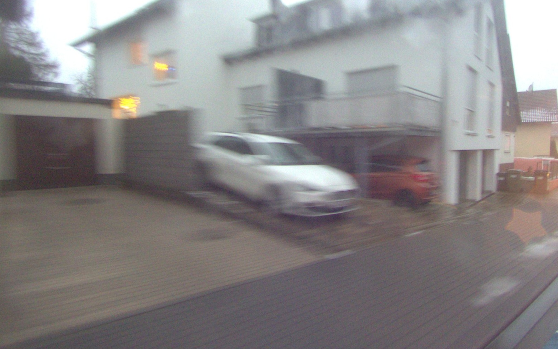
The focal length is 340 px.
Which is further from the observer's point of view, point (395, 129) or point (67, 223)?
point (395, 129)

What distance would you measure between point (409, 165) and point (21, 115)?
442 inches

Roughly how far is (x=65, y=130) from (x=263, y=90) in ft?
26.6

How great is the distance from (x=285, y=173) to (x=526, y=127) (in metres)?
46.6

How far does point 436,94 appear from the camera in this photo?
10.3 m

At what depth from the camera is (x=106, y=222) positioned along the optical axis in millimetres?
6528

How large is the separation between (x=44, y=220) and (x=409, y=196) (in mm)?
8304

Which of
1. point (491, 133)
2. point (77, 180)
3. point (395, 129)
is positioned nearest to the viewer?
point (395, 129)

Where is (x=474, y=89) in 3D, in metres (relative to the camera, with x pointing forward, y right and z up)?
(12.32, 7.25, 3.01)

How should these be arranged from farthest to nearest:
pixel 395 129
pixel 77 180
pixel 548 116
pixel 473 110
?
pixel 548 116 → pixel 473 110 → pixel 77 180 → pixel 395 129

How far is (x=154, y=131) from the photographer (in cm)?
1001

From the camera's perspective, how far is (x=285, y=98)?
35.8 ft

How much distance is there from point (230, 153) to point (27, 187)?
6.86 metres

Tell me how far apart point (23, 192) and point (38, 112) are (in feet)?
7.70

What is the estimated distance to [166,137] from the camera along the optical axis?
9.45 meters

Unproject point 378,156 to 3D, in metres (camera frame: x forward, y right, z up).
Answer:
(9.92, 2.93, 0.51)

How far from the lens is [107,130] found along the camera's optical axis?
38.5ft

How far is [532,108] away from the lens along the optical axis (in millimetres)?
41610

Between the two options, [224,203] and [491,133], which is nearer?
[224,203]

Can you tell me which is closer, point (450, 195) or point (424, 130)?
point (424, 130)

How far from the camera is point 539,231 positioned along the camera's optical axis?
23.7 feet

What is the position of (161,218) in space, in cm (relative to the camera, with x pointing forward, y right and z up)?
(693, -233, -83)

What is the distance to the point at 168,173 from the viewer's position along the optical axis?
947cm
